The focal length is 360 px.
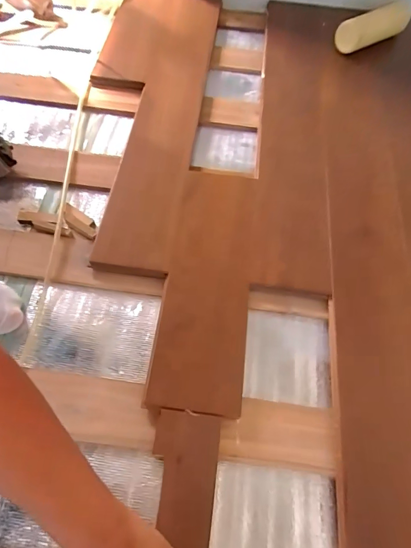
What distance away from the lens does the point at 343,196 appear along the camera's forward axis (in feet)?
2.073

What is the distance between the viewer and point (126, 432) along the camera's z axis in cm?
44.0

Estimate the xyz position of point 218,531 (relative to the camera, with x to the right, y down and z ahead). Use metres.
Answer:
(0.015, 0.292, 0.395)

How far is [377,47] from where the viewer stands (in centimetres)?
89.2

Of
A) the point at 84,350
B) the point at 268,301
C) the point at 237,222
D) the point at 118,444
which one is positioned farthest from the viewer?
the point at 237,222

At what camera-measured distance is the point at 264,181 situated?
2.114ft

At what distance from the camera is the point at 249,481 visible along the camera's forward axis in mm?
426

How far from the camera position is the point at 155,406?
0.445 meters

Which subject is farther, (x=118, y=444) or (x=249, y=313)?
(x=249, y=313)

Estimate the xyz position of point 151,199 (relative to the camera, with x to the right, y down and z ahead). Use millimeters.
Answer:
(-97, -130, 648)

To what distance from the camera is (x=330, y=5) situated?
37.95 inches

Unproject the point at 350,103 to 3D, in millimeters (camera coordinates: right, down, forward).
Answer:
(297, -348, 774)

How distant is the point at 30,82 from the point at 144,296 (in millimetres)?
548

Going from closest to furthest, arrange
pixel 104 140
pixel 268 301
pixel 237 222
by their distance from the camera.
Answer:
pixel 268 301
pixel 237 222
pixel 104 140

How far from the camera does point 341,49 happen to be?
2.896 feet

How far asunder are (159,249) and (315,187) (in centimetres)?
28.9

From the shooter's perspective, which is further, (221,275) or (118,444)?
(221,275)

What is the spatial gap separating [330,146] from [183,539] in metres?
0.650

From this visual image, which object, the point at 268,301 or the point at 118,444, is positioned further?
the point at 268,301

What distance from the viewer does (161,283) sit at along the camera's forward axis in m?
0.549

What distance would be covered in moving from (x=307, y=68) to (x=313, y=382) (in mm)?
709

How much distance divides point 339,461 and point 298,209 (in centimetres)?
37.4

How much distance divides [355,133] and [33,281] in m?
0.632
